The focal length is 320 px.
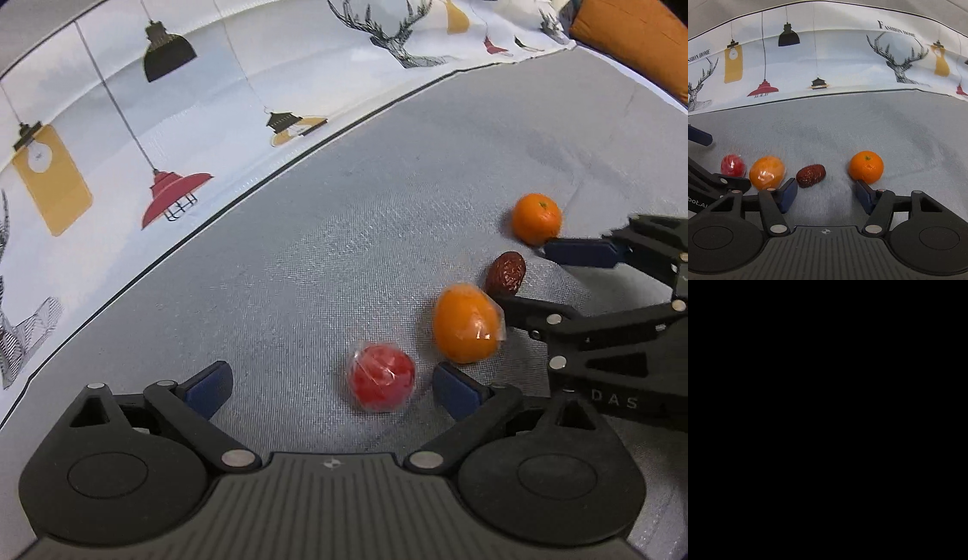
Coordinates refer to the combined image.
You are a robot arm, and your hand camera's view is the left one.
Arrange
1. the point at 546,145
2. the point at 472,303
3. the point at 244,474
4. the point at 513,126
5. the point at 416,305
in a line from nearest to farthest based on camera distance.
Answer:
1. the point at 244,474
2. the point at 472,303
3. the point at 416,305
4. the point at 546,145
5. the point at 513,126

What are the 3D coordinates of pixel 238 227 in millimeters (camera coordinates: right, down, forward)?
(-72, -45, 229)

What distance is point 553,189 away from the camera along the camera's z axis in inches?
8.11

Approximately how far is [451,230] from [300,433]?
153 millimetres

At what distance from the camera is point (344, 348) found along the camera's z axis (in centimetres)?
16.6

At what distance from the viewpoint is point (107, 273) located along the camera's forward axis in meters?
0.229

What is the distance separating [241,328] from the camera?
0.180 metres

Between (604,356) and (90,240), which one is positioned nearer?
(604,356)

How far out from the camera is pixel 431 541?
0.038 metres

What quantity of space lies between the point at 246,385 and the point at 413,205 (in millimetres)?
160

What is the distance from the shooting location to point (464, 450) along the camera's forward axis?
61mm

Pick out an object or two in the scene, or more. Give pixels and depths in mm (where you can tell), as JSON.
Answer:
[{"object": "gray cloth", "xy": [301, 267], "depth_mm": 199}, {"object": "date", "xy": [507, 272], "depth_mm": 164}, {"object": "red fruit", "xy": [381, 378], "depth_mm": 134}, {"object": "bare orange", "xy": [537, 217], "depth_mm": 175}, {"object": "wrapped orange", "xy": [466, 323], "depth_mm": 138}, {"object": "orange cushion", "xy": [636, 39]}]

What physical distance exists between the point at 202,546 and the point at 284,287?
16.3 cm

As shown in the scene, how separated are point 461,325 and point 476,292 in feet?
0.067

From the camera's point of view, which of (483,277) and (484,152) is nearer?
(483,277)

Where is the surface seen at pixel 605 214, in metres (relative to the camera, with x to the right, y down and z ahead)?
(0.217, -0.058, 0.183)

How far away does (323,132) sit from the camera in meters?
0.280

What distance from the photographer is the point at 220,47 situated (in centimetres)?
25.1
